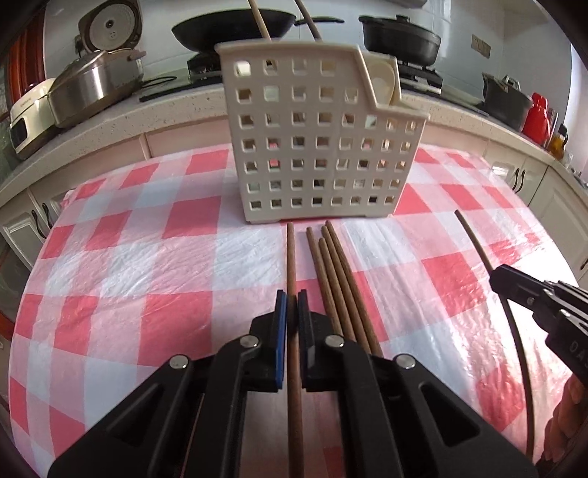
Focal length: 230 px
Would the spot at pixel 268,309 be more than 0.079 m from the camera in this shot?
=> yes
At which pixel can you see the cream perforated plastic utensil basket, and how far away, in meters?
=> 316,146, 0.152 m
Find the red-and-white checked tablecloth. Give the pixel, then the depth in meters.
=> 119,257, 0.173 m
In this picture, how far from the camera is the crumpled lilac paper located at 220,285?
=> I can't spot any crumpled lilac paper.
